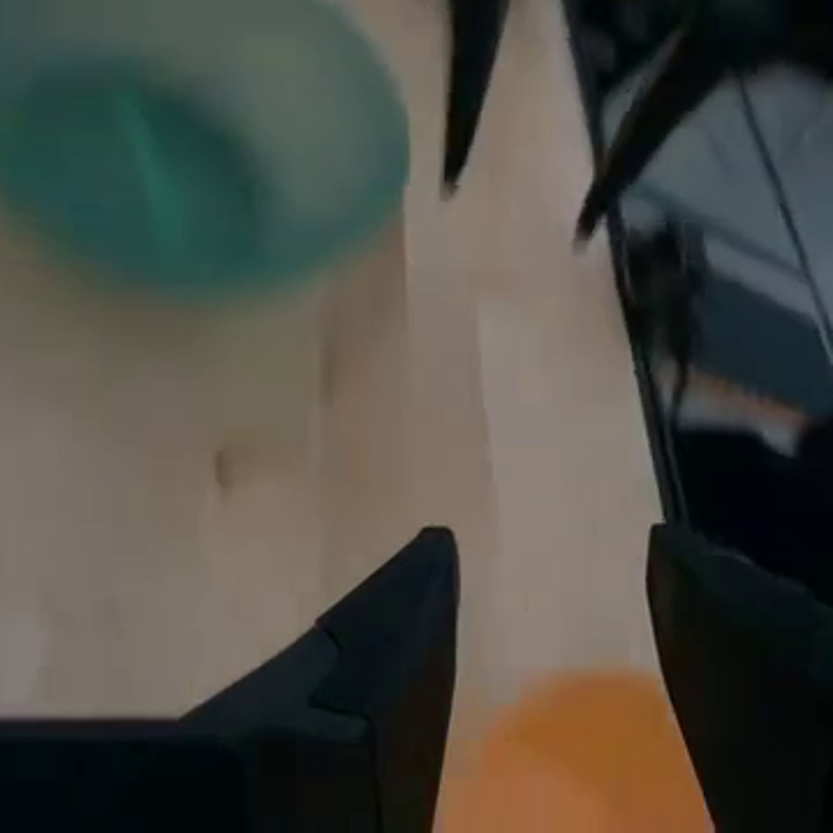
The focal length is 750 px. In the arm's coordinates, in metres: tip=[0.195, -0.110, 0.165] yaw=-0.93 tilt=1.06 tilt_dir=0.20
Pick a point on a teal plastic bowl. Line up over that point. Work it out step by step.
Teal plastic bowl: at (181, 128)
Spot straight below the gripper: (174, 730)
Offset right in the picture ≈ -0.053 m
Offset up in the picture ≈ 0.239 m
Picture right, in the arm's axes = (cos(yaw), sin(yaw)) = (cos(-0.93), sin(-0.93)) = (0.598, -0.802)
Picture up, in the arm's axes = (-sin(yaw), cos(yaw)) = (0.802, 0.598)
Move = offset right × picture right + offset up × picture up = -0.053 × (0.598, -0.802) + 0.239 × (0.802, 0.598) = (0.160, 0.185) m
Target = tip + move = (0.195, -0.110) + (0.160, 0.185) = (0.355, 0.075) m
Distance to move = √(0.160² + 0.185²) = 0.245 m
Lined up already (within 0.02 m)? 0.245 ≥ 0.02, so no
